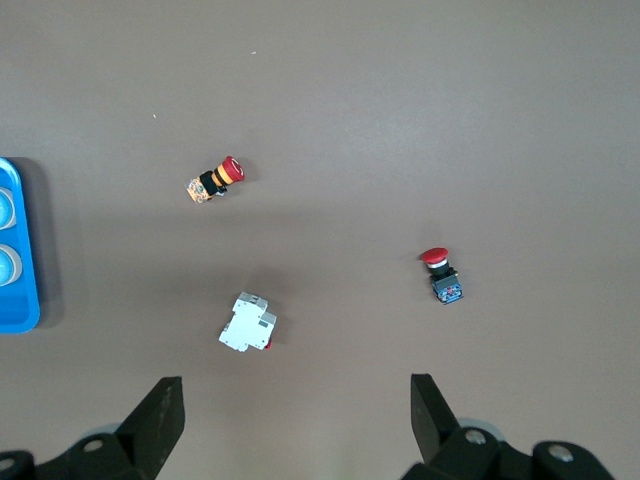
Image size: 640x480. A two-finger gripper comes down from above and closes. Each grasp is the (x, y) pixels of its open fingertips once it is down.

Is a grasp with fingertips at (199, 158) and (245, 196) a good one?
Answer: Yes

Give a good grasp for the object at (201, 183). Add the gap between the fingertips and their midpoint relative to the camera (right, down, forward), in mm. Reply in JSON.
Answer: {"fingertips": [[207, 164], [230, 198]], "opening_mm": 58, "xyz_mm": [-148, -86, 555]}

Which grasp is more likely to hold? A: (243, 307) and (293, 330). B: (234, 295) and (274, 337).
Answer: B

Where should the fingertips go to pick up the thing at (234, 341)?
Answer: [[228, 310], [278, 333]]

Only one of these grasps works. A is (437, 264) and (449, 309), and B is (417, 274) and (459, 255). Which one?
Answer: B

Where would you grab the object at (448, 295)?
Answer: [[422, 280], [459, 267]]

